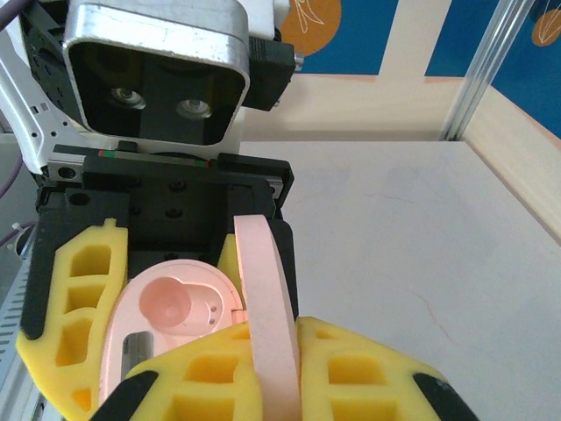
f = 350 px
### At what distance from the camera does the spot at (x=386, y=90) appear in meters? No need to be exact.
The camera is 0.77 meters from the spot at (x=386, y=90).

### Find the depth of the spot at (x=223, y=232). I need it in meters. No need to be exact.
That's 0.13 meters.

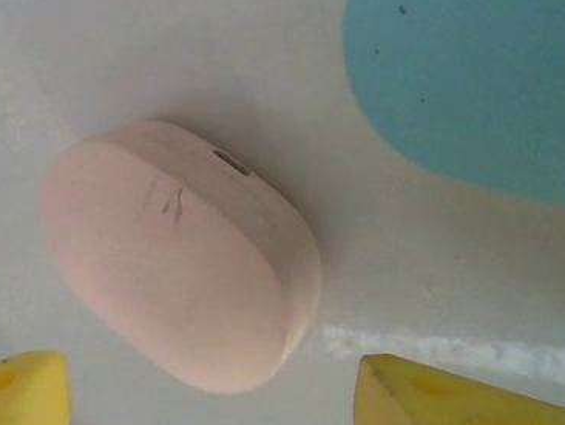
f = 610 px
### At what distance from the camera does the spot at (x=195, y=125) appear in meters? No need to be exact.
The camera is 0.13 meters from the spot at (x=195, y=125).

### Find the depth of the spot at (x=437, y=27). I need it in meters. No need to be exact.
That's 0.08 meters.

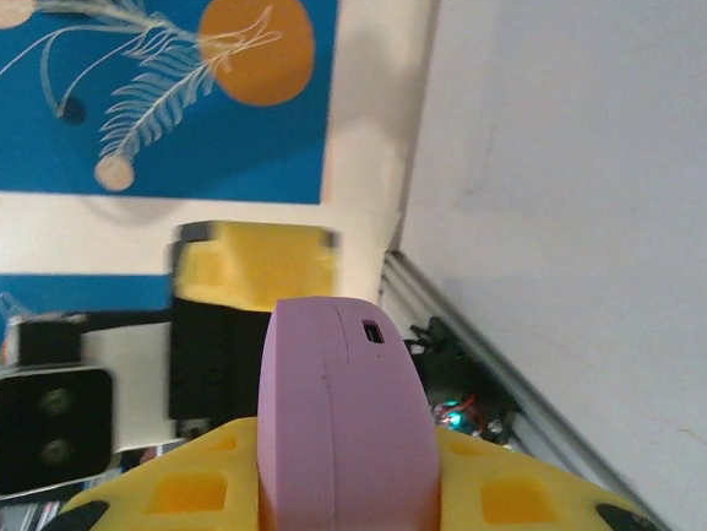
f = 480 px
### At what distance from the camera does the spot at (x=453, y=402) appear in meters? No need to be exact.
The camera is 0.57 meters from the spot at (x=453, y=402).

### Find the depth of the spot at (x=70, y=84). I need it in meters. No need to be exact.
That's 0.63 meters.

